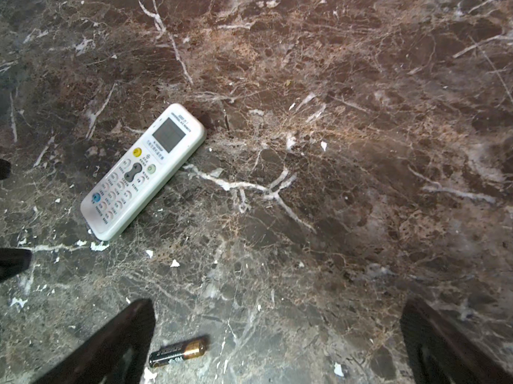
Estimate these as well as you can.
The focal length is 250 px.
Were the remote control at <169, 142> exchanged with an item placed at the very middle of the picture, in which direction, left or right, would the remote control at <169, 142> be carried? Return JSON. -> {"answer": "right"}
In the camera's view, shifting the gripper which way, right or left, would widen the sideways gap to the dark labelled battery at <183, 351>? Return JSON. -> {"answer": "right"}
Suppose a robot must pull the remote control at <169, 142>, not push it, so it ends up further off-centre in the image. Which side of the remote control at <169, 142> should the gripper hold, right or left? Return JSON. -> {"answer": "left"}
